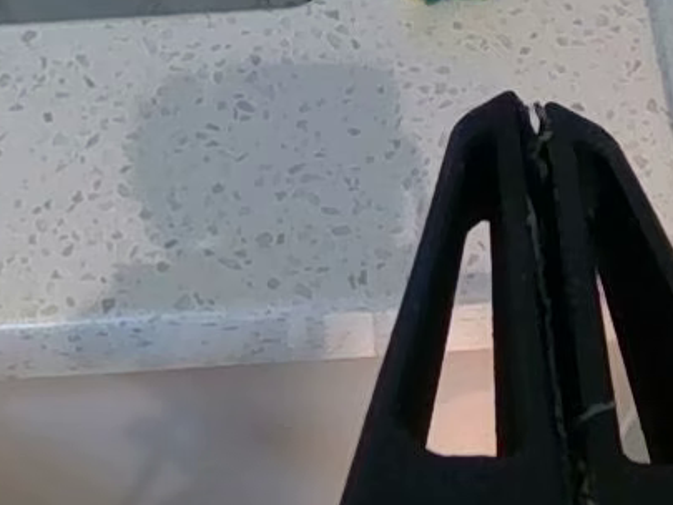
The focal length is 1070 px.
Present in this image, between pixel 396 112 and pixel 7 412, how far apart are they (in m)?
0.166

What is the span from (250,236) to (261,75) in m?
0.054

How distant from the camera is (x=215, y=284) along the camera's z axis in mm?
298

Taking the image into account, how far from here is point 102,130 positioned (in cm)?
32.1

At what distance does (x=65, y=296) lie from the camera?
0.300 meters

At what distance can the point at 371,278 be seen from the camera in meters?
0.294

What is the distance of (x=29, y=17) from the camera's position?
1.912 feet

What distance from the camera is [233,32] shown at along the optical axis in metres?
0.332

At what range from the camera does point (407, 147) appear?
1.021ft

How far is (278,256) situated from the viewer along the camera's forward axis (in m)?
0.300

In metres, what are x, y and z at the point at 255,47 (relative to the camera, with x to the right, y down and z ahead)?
(-0.025, -0.064, 0.330)

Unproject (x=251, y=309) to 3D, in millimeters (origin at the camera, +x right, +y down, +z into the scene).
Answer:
(-23, 15, 295)

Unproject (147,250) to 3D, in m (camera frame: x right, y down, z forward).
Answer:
(-0.052, -0.001, 0.304)

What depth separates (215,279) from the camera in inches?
11.75
